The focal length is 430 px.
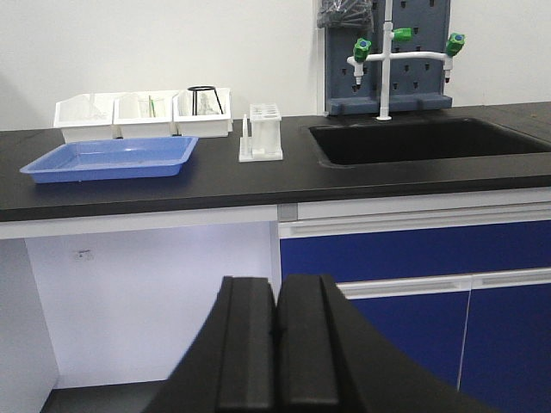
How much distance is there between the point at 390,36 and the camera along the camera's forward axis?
4.136 ft

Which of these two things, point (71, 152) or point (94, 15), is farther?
point (94, 15)

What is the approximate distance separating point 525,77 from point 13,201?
5.184ft

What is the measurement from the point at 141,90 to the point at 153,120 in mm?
308

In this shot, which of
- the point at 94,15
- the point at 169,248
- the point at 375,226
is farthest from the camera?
the point at 94,15

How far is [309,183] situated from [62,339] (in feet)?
3.11

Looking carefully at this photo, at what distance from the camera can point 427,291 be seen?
0.89m

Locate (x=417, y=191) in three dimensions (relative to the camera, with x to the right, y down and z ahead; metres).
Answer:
(0.253, -0.011, 0.793)

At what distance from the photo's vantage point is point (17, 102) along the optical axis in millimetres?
1406

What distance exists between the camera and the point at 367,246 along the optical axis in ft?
2.78

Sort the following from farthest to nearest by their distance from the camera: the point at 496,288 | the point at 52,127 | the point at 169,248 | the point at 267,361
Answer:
the point at 52,127
the point at 169,248
the point at 496,288
the point at 267,361

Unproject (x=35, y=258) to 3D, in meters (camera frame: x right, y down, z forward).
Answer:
(-0.671, 0.167, 1.178)

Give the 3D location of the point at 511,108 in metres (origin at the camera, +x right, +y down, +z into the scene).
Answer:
(0.758, -0.292, 1.422)

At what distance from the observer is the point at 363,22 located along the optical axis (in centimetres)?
131.5

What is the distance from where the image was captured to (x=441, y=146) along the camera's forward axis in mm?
1327

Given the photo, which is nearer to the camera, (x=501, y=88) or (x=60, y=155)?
(x=60, y=155)

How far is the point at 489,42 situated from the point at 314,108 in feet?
2.05

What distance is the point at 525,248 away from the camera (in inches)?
34.58

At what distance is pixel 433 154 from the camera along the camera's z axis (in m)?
1.33

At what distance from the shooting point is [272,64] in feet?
4.67

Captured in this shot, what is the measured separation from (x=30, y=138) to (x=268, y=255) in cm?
79.3

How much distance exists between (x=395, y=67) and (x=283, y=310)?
1454mm
